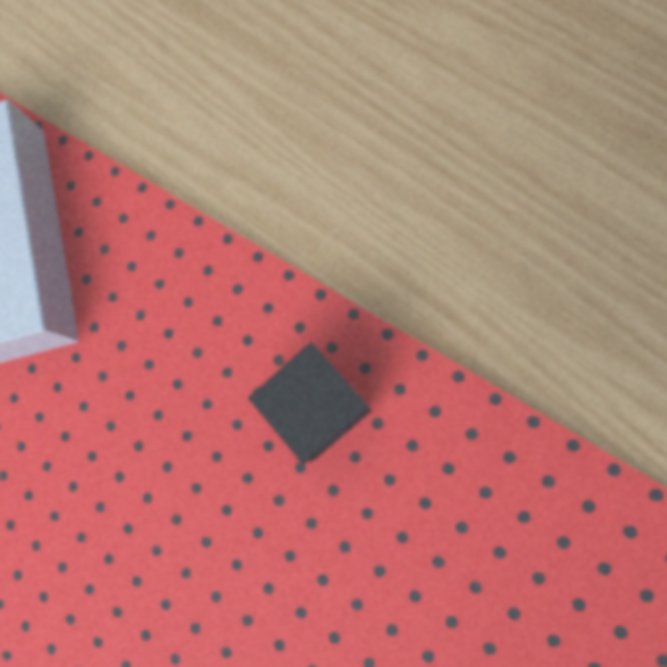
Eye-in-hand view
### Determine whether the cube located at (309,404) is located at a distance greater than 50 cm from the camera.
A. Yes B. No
B

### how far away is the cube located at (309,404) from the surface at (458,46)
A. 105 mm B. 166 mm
B

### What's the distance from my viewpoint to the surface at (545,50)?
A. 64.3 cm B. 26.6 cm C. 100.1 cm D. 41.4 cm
B

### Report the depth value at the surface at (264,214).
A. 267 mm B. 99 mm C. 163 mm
A

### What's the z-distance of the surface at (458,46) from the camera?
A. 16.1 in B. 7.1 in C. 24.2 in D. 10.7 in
D

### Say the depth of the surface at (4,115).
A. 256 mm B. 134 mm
A

